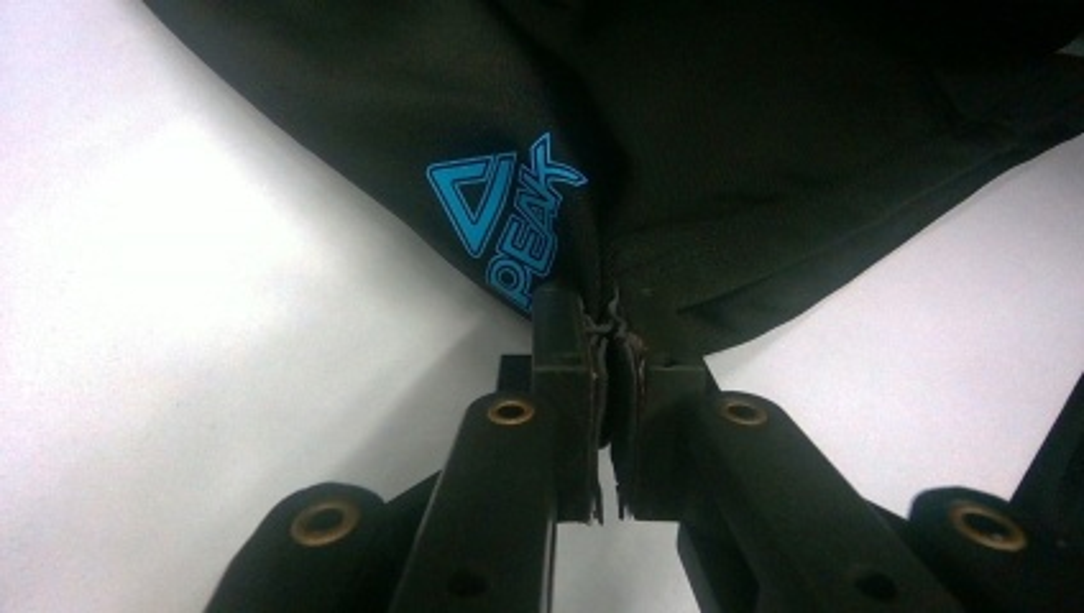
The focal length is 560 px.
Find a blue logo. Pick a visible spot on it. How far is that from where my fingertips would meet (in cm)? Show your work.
Where the fingertips would meet: at (589, 343), depth ~ 11.4 cm
Blue logo: at (520, 254), depth ~ 10.8 cm
Forward = object depth - fingertip depth = 10.8 - 11.4 = -0.6 cm
Right of the fingertips ~ -1.4 cm
Down from the fingertips ~ -1.8 cm
Straight-line distance = sqrt(forward**2 + right**2 + down**2) = sqrt((-0.6)**2 + (-1.4)**2 + (-1.8)**2) = 2.4 cm
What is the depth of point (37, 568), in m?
0.110
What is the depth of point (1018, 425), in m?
0.135
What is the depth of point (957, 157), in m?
0.152
